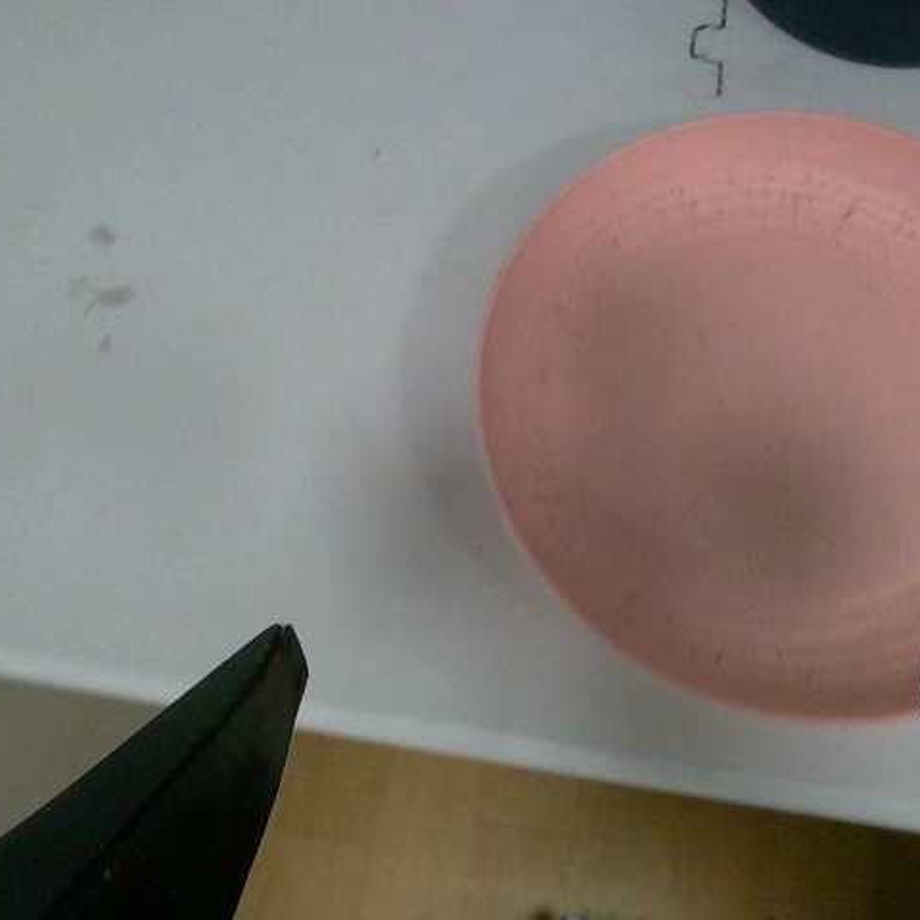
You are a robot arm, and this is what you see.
How far ahead along the tool axis is the round pink matte plastic plate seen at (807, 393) from the TCP? Report lengths in centimeters.
18.6 centimeters
If you want to line up with the round pink matte plastic plate, is it a left or a right move?
Right
